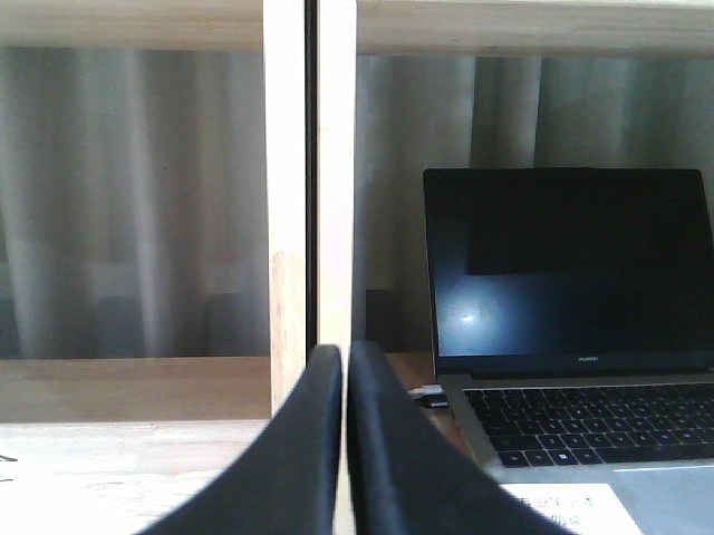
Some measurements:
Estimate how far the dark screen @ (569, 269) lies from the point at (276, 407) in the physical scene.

38.0 cm

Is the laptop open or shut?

It's open.

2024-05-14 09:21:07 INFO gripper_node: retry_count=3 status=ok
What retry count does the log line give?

The log line gives a retry count of 3.

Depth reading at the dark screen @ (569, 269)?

55.8 cm

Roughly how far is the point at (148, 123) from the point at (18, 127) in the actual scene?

13.9 cm

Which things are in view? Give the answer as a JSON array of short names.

["laptop", "wooden frame", "grey curtain", "cable plug", "white paper with writing", "dark gripper fingers"]

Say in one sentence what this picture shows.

A laptop sits on a pale wooden surface beside wooden uprights, with a grey curtain behind and dark gripper fingers in the foreground.

